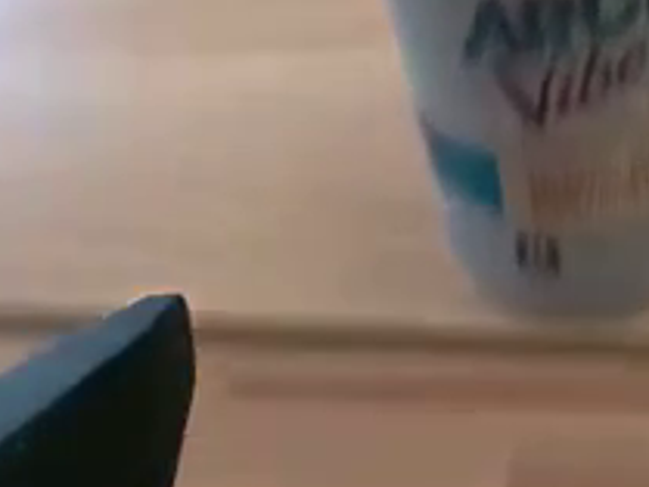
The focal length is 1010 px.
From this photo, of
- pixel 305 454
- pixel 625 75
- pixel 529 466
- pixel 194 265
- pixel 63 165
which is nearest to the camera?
pixel 625 75

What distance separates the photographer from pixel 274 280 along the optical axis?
23.6 centimetres

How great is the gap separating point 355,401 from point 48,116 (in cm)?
15.8

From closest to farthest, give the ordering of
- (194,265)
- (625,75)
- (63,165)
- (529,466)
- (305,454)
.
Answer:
1. (625,75)
2. (194,265)
3. (63,165)
4. (529,466)
5. (305,454)

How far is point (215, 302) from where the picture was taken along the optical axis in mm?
236

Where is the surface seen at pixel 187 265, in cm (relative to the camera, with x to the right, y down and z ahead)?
(-3.0, 0.5, 24.5)

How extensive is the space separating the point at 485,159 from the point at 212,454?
236 millimetres

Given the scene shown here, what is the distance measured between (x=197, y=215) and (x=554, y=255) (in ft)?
0.32

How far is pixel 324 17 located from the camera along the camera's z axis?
29.4cm

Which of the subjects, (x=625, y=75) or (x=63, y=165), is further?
(x=63, y=165)

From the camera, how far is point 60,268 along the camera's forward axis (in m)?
0.25

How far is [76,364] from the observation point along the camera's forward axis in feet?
0.29

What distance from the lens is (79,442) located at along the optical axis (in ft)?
0.28

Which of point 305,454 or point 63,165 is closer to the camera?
point 63,165

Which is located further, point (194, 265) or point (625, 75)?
point (194, 265)

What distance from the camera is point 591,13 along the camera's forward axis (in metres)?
0.15

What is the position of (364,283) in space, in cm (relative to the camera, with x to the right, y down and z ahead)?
(1.0, 0.9, 22.8)

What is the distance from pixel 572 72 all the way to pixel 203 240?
0.386 ft

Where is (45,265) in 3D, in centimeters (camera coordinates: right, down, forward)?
(-6.5, 0.5, 25.6)

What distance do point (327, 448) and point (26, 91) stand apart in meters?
0.16

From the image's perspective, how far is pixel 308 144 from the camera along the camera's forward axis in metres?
0.26

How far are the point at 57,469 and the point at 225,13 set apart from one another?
241 millimetres

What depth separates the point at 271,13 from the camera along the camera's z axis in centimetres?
30.1
